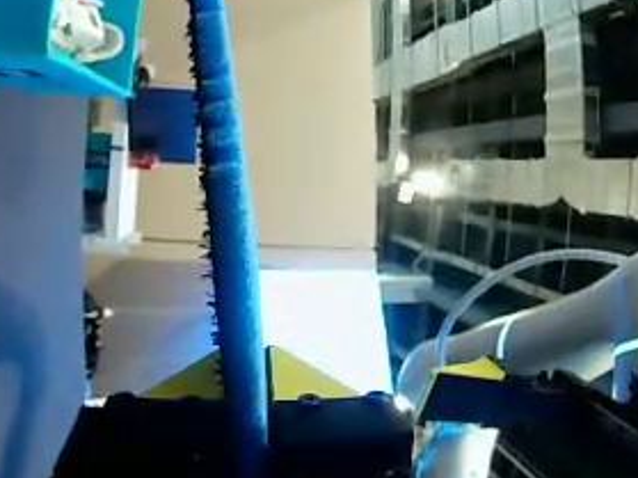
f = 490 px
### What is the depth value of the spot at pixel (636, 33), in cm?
Measured from the camera, the spot at pixel (636, 33) is 398.8 centimeters away.

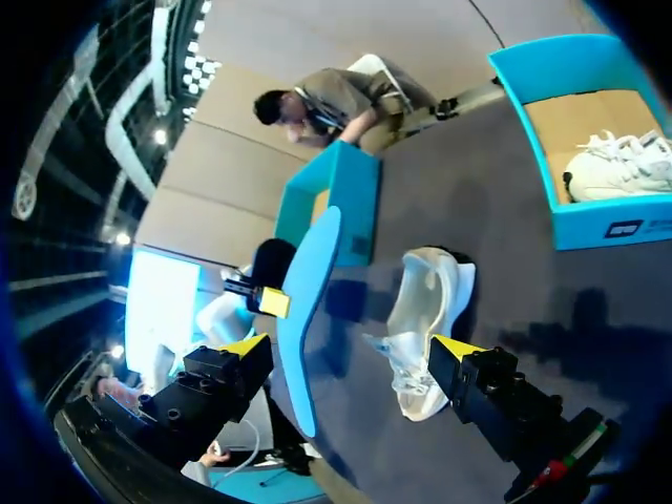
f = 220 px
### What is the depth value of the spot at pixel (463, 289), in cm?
Measured from the camera, the spot at pixel (463, 289) is 31.1 centimeters away.

